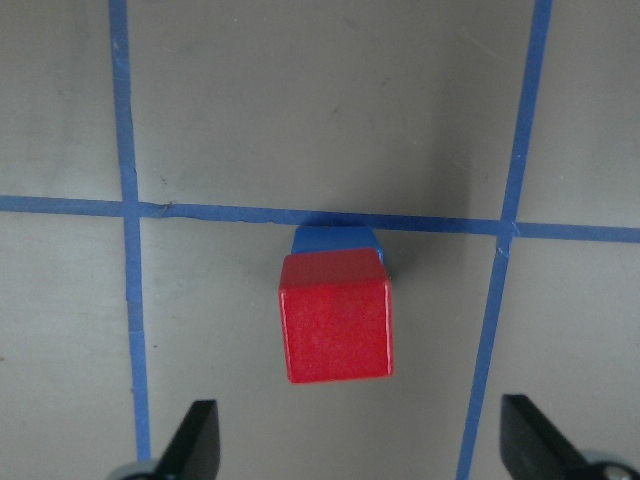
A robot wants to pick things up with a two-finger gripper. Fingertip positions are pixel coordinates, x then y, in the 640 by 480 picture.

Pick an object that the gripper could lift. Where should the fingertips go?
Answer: [[261, 310], [407, 300]]

